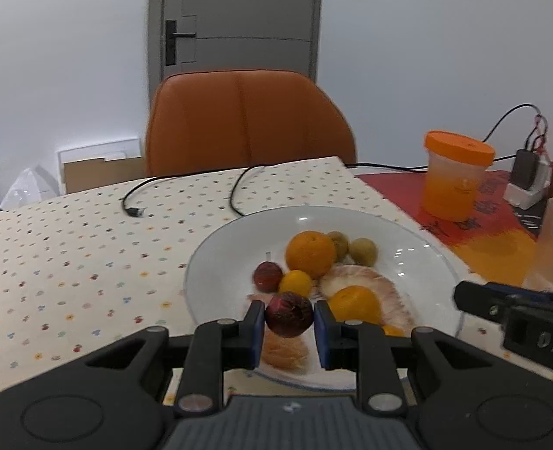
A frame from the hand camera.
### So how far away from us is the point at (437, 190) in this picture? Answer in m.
About 0.394 m

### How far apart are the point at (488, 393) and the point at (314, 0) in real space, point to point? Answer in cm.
About 185.9 cm

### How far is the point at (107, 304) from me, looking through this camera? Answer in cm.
About 24.3 cm

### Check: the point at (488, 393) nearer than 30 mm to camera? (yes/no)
No

